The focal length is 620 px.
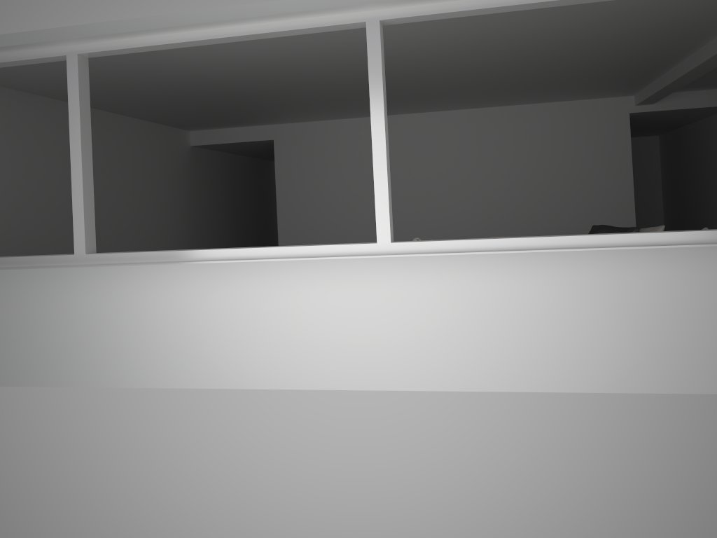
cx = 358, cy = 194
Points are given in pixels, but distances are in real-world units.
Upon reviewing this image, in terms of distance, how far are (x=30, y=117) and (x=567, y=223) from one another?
689 centimetres

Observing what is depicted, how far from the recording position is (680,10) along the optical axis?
4.65 meters

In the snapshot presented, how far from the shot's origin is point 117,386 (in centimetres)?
419

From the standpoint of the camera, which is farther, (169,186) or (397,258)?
(169,186)

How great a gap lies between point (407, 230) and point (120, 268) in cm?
552

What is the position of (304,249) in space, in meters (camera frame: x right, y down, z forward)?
(-0.32, 0.32, 3.60)

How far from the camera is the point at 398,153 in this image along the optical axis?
9.23m

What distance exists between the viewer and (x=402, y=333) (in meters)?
3.80

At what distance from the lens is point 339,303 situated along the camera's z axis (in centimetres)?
388

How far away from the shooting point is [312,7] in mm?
3933

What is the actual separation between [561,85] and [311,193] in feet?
13.0

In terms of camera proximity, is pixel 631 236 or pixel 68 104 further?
pixel 68 104

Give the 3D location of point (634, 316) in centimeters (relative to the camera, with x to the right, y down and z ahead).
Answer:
(158, 70, 353)

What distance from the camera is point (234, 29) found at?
3703 millimetres

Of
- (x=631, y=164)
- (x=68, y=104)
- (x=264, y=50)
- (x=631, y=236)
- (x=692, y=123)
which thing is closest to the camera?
(x=631, y=236)

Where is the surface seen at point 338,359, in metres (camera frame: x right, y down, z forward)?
(-0.13, 1.04, 3.88)

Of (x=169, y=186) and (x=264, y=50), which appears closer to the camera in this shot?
(x=264, y=50)

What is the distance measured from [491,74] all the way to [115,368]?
183 inches

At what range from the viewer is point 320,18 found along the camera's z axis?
3.60 metres

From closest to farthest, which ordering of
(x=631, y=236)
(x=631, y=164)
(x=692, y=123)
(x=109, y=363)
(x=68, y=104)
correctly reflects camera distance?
(x=631, y=236), (x=68, y=104), (x=109, y=363), (x=631, y=164), (x=692, y=123)

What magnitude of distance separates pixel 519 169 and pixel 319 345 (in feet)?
18.8

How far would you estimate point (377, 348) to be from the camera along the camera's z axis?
3826 millimetres

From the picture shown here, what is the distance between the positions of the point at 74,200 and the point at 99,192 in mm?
3842
